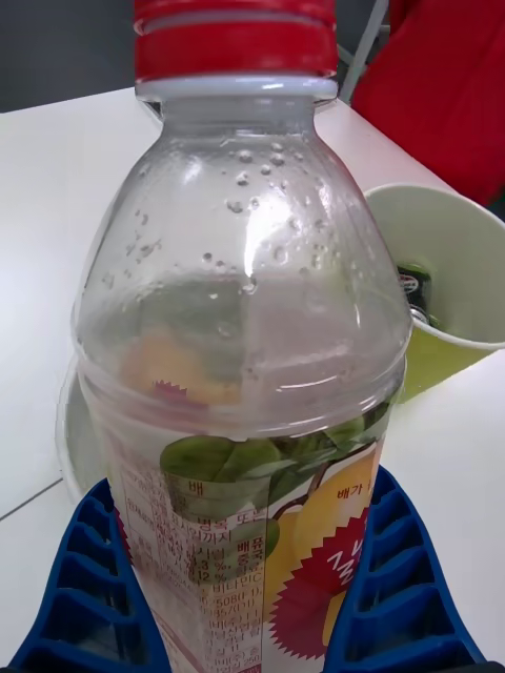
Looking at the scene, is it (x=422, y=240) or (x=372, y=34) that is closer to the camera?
(x=422, y=240)

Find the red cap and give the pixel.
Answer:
(237, 41)

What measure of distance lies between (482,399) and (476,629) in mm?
286

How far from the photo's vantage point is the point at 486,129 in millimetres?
760

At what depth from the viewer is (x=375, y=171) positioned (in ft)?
2.664

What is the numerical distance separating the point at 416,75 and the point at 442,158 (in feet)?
0.538

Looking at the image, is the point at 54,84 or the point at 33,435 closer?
the point at 33,435

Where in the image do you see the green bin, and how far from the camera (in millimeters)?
[453,279], 489 millimeters

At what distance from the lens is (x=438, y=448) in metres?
0.534

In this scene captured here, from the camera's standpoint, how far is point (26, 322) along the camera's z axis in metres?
0.505

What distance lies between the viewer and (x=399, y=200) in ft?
1.463

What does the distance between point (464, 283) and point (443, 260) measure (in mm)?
37

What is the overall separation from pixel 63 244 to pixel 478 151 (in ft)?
2.505

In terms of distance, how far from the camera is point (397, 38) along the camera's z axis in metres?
0.797

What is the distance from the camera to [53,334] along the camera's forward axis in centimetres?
50.4

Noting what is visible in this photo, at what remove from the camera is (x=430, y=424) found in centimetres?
55.0

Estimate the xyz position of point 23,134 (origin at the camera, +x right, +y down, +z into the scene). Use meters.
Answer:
(-0.370, -0.333, 0.665)

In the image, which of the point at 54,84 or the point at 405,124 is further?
the point at 54,84

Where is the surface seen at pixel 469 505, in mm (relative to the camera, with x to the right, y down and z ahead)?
(268, 204, 502)
